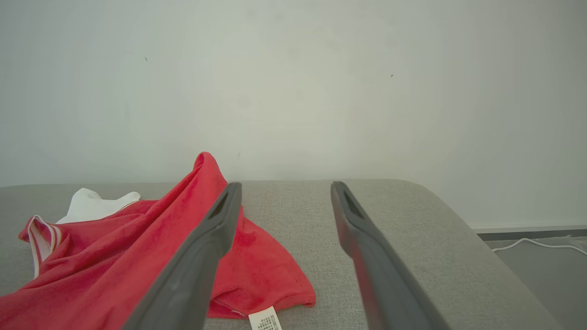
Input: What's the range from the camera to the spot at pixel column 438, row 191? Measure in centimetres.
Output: Roughly 67.1 centimetres.
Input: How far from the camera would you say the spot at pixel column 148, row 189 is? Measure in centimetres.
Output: The depth is 45.3 centimetres.
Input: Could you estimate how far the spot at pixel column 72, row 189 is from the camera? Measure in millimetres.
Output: I'd estimate 465 millimetres.
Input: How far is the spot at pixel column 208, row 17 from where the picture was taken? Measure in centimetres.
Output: Estimated at 47.3 centimetres.
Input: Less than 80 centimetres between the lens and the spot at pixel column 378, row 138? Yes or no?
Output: Yes.
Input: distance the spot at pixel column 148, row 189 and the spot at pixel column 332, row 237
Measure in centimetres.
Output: It comes to 37.6 centimetres.
